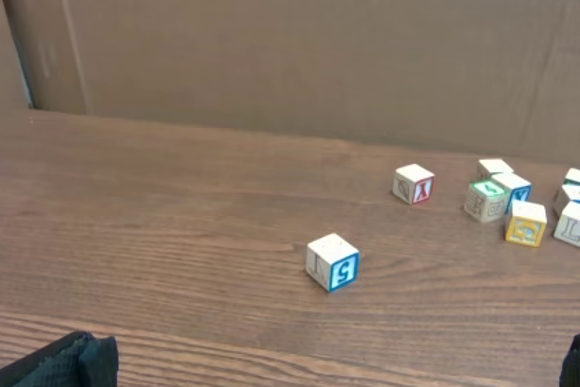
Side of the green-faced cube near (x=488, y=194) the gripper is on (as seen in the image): left
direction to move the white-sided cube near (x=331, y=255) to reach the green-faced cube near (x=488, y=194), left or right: right
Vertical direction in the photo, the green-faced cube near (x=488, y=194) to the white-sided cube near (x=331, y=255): down.
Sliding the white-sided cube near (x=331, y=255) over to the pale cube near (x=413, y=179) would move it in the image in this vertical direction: up.
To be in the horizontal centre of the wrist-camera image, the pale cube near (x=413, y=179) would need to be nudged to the left.
